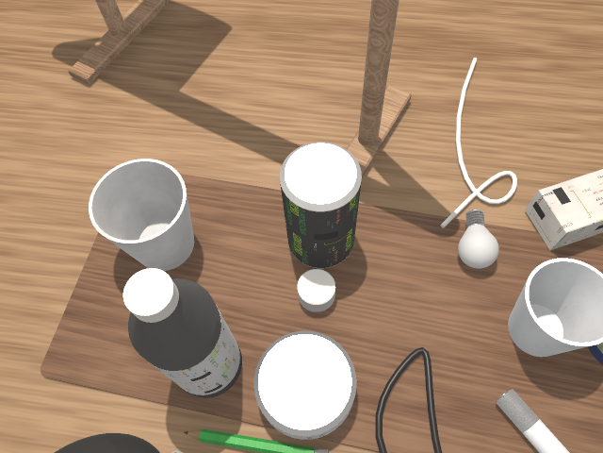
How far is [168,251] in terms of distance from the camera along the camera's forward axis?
47.5cm

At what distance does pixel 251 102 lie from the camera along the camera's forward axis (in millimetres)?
617

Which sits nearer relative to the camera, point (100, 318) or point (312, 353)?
point (312, 353)

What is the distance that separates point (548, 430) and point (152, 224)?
407mm

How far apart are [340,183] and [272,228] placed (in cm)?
14.0

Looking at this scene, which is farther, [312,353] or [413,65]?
[413,65]

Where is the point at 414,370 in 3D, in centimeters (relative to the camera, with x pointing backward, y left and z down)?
(-46.7, -10.0, 12.7)

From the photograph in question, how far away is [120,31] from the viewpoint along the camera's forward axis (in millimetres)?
647

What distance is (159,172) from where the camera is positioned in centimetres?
48.0

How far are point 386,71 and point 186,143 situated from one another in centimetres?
24.4

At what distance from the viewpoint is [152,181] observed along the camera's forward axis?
1.620ft

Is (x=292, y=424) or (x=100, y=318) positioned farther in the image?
(x=100, y=318)

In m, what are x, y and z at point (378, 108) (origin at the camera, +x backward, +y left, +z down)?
(-0.510, -0.074, -0.114)

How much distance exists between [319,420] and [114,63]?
0.493 m

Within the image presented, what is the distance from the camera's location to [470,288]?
500 millimetres

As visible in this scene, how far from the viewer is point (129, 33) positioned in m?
0.656

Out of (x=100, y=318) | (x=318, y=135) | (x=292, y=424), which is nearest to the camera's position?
(x=292, y=424)

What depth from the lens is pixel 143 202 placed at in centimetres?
51.3

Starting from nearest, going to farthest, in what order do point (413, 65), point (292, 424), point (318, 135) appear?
point (292, 424) < point (318, 135) < point (413, 65)

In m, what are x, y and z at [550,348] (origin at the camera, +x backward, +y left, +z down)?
(-0.425, -0.201, 0.098)

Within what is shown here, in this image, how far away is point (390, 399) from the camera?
45.6 centimetres

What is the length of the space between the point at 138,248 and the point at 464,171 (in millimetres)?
337

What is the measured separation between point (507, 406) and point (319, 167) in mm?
250
